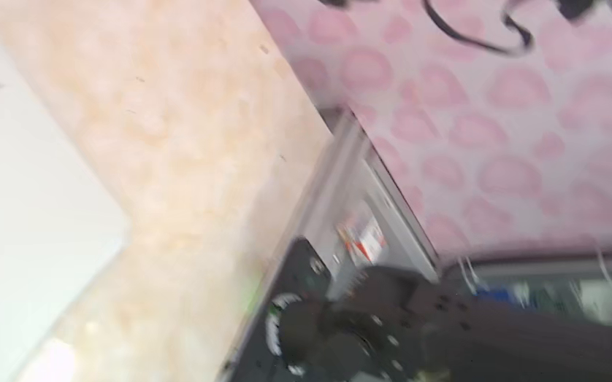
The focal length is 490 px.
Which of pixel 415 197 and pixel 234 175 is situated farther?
pixel 415 197

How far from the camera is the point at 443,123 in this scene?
2.348 ft

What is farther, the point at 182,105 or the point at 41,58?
the point at 182,105

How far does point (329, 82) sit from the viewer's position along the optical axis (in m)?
0.728

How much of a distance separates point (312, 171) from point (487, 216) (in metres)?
0.288

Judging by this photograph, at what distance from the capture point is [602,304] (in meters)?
0.782

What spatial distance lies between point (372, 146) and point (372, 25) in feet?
0.588

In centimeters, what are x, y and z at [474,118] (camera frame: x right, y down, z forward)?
(20.2, -9.1, 69.7)

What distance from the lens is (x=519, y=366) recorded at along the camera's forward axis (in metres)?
0.392

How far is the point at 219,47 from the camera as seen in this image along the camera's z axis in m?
0.538

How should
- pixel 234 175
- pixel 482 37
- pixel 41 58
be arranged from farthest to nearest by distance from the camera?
pixel 482 37
pixel 234 175
pixel 41 58

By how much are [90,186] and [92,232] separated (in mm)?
36

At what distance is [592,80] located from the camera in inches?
24.55

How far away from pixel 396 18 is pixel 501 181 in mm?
254

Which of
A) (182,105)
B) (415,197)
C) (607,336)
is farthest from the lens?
(415,197)

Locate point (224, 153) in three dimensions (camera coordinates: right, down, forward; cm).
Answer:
(-8.8, -3.8, 51.8)

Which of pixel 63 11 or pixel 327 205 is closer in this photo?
pixel 63 11

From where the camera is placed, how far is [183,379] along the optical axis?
435 millimetres

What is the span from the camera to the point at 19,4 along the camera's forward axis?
347 millimetres

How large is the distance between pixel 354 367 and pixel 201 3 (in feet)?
1.222

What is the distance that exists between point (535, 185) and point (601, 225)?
85 millimetres

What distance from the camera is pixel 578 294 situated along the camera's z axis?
78.8 centimetres

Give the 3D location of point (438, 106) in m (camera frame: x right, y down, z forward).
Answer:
(0.163, -0.108, 0.701)
